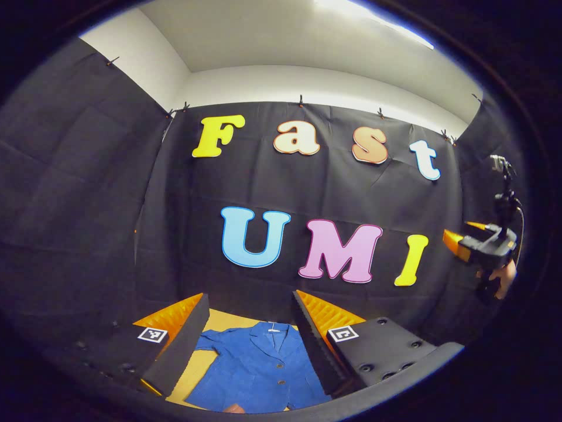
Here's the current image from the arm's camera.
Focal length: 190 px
[INFO] the spot at [342, 305] distance from viewpoint: 82 centimeters
[INFO] nearer the camera, the spot at [227, 340] or the spot at [384, 289]: The spot at [227, 340]
[INFO] distance from camera to the spot at [214, 217]: 90 centimeters
